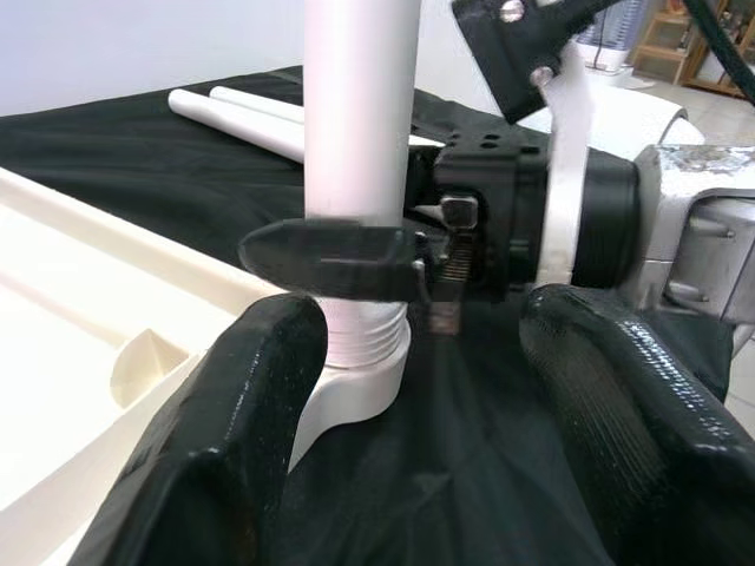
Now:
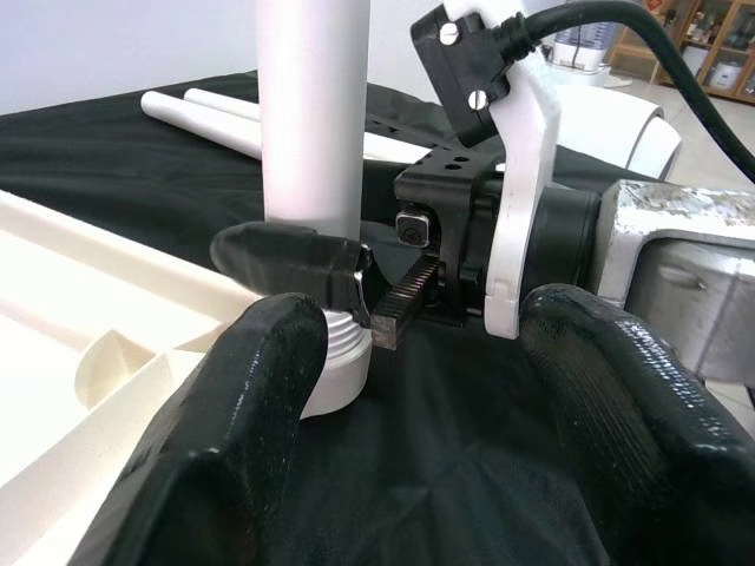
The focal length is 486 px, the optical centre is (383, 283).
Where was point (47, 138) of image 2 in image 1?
[78, 135]
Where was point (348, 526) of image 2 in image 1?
[372, 507]
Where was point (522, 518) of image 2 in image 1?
[544, 504]
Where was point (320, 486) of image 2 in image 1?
[344, 468]
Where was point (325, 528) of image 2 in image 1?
[349, 509]
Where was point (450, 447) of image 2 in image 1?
[472, 434]
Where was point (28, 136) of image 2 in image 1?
[60, 132]
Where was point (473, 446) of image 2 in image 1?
[495, 433]
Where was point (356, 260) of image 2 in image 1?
moved
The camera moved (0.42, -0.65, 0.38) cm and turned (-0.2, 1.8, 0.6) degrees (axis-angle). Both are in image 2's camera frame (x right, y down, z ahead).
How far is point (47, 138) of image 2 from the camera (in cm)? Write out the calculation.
Match in image 1: (78, 135)
Lens distortion: small
Corrected for the turn = (78, 135) rotated by (0.2, -1.8, -0.6) degrees = (54, 133)
Shift in x = 54 − 47 = 7 px, too small to triangulate
Depth ≈ 46.1 cm
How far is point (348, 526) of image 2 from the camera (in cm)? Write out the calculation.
Match in image 1: (372, 507)
Lens distortion: small
Corrected for the turn = (372, 507) rotated by (0.2, -1.8, -0.6) degrees = (359, 505)
Shift in y = 505 − 526 = -21 px
Pixels from centre = 505 − 283 = 222 px
Depth = (focal length × move down − pixels from centre × move ahead) ÷ shift = (486 × (-0.65) − 222 × 0.38) ÷ (-21) = (-315.9 − 84.36) ÷ (-21) = -400.26 ÷ (-21) = 19.1 cm
